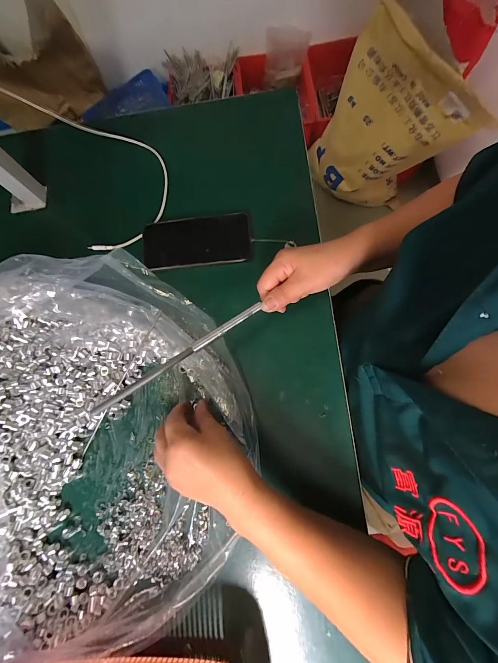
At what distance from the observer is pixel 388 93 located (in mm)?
827

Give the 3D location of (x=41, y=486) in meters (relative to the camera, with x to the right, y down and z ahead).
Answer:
(-0.266, 0.200, 0.361)

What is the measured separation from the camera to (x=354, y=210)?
1.21 m

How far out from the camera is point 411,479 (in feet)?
0.64

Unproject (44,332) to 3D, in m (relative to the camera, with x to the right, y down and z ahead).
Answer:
(-0.275, 0.002, 0.380)

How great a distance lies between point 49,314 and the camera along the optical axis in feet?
1.25

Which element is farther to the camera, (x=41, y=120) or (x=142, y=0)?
(x=41, y=120)

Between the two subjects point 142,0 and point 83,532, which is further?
point 142,0

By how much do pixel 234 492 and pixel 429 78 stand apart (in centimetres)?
108.2

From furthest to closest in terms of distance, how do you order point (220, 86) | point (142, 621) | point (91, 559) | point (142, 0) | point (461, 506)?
point (220, 86) → point (142, 0) → point (91, 559) → point (142, 621) → point (461, 506)

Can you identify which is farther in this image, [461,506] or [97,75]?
[97,75]

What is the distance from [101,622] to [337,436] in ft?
1.15

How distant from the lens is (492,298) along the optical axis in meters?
0.15

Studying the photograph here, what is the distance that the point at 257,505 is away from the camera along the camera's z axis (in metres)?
0.27

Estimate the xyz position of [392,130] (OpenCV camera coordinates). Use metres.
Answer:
(0.439, -0.617, 0.863)

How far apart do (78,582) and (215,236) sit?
1.578 feet

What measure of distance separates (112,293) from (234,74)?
1.26 meters

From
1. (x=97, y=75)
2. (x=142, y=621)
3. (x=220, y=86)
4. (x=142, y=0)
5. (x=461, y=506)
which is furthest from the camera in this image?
(x=220, y=86)

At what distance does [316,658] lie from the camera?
31.3 centimetres

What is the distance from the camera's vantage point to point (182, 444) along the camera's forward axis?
11.18 inches

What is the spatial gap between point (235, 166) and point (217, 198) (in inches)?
2.33

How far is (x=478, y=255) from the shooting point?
0.21m

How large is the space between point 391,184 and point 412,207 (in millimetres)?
972
